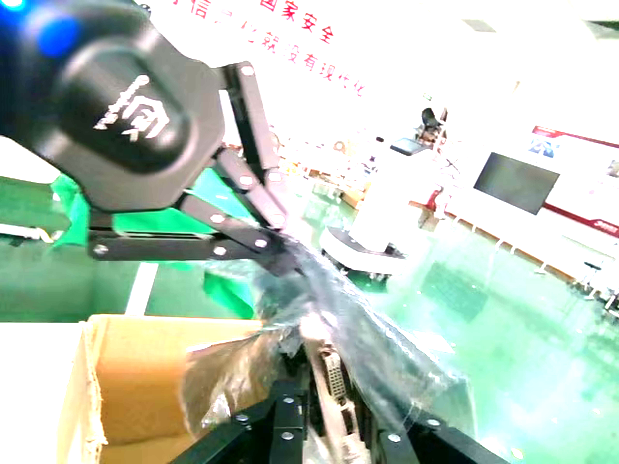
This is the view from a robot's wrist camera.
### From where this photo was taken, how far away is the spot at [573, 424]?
about 7.4 ft

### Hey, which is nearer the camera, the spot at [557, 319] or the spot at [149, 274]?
the spot at [149, 274]

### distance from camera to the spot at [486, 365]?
about 8.4 ft

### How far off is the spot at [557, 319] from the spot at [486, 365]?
about 7.8 ft

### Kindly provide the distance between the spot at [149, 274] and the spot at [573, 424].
about 8.3 ft

